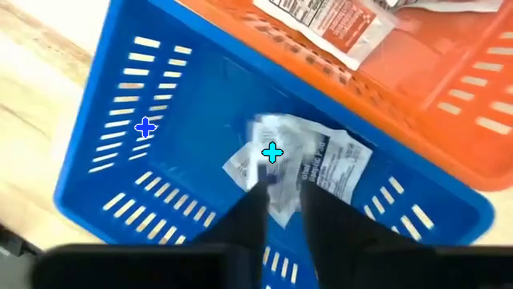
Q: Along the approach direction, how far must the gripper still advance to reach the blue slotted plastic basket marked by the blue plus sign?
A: Approximately 0.04 m.
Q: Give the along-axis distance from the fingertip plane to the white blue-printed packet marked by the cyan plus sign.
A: Approximately 0.04 m.
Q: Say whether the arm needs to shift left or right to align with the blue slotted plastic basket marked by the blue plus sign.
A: Left.
